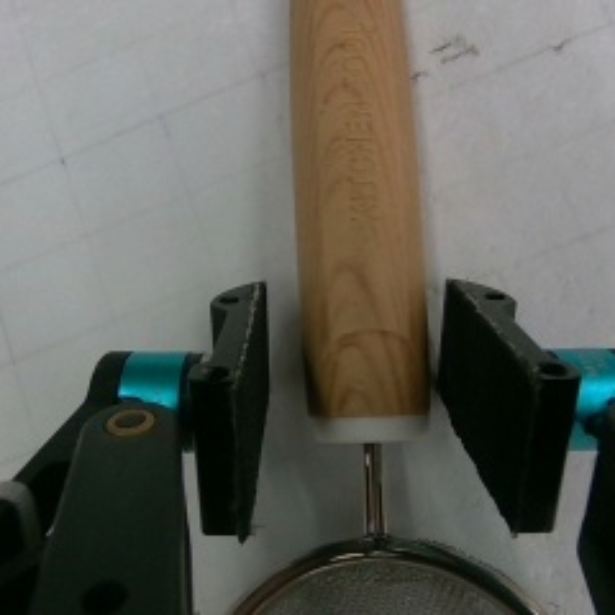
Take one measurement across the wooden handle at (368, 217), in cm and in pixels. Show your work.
Real size ≈ 2.1 cm
Edge pixels: (299, 222), (419, 215)
Size in pixels = sqrt((419 - 299)^2 + (222 - 215)^2) = 120 px
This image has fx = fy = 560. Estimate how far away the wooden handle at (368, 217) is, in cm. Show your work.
Depth = focal length * real size / size in pixels = 560 * 2.1 / 120 = 9.8 cm
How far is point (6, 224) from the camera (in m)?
0.123
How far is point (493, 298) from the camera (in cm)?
8.6
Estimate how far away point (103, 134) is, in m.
0.123
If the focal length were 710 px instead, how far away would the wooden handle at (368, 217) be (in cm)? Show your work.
Depth = focal length * real size / size in pixels = 710 * 2.1 / 120 = 12.4 cm
